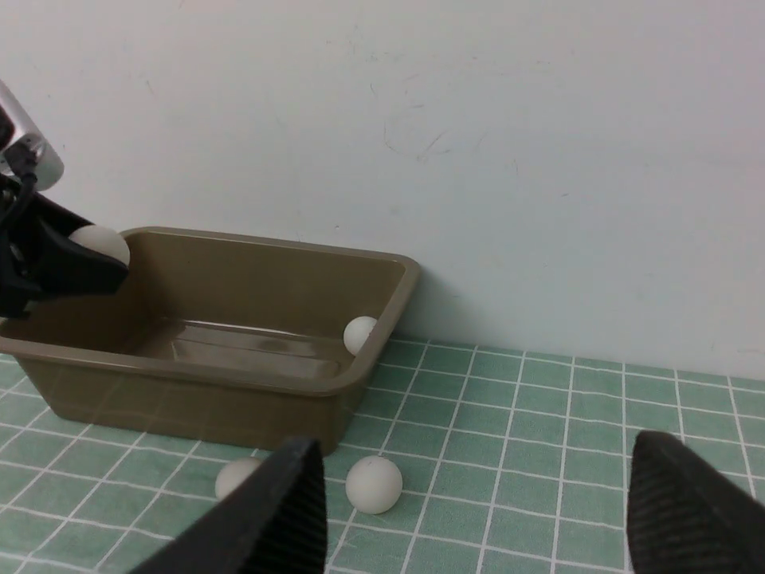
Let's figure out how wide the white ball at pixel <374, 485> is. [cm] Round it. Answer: Close to 4 cm.
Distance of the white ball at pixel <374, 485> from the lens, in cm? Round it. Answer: Looks like 50 cm.
